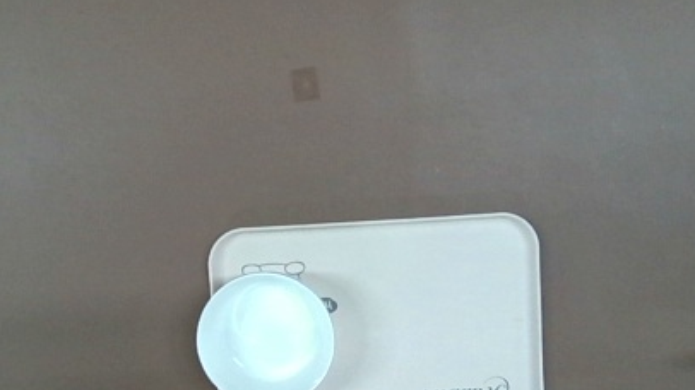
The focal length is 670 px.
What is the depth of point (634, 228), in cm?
61.4
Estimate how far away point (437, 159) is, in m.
0.61
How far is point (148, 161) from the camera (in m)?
0.62
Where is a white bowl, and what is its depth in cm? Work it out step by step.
Position in the image: (262, 329)
Edges: (197, 341), (332, 341)
Size in pixels = 332 − 197 = 135 px
Actual size ≈ 11.8 cm
Depth = focal length × actual size / size in pixels = 670 × 11.8 / 135 = 58.6 cm
